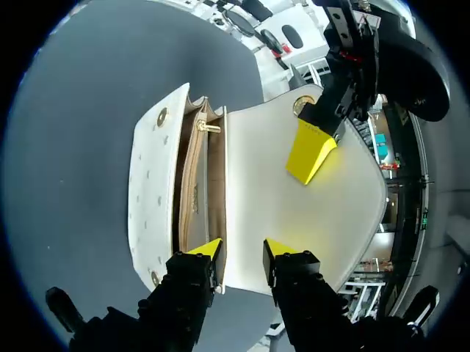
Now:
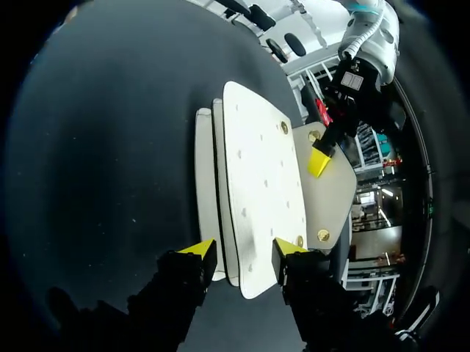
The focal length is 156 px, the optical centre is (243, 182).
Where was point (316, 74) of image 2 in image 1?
[319, 70]
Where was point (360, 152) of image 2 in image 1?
hidden
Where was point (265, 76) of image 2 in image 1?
[216, 63]
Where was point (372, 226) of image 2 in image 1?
hidden
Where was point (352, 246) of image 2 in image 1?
hidden
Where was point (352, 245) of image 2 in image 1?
hidden
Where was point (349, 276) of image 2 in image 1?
hidden
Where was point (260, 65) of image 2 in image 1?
[214, 53]
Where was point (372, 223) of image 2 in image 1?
hidden
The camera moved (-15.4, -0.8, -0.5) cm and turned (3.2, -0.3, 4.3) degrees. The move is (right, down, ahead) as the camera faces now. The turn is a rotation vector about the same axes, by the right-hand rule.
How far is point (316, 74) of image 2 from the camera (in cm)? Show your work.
Match in image 1: (319, 70)
Lens distortion: too large to triangulate
Estimated depth ≈ 286.9 cm
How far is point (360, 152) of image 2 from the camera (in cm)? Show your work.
Match in image 1: hidden, so can't triangulate
Estimated depth ≈ 199.0 cm
